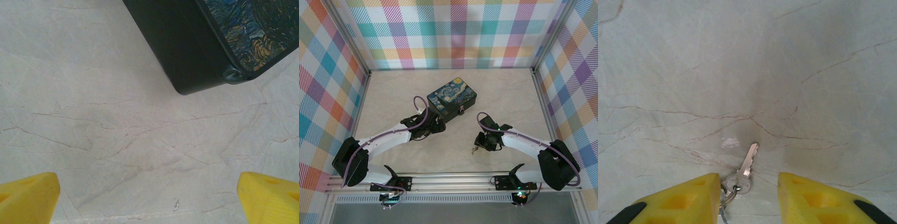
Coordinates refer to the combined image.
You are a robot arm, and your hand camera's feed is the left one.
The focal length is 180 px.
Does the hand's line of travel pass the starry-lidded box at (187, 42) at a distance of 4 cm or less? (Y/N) N
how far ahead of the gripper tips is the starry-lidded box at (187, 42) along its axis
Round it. 0.07 m
